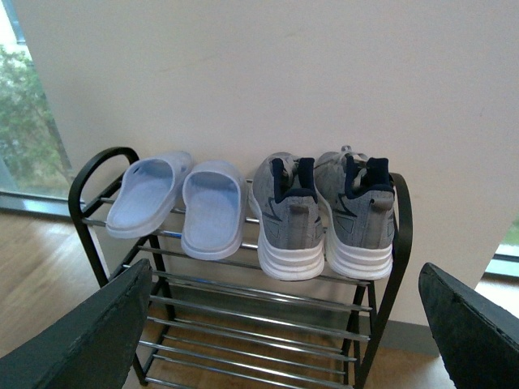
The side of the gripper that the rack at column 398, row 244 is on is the right.
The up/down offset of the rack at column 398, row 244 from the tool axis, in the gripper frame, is 146 millimeters down.
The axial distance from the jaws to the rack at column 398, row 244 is 200 millimeters.
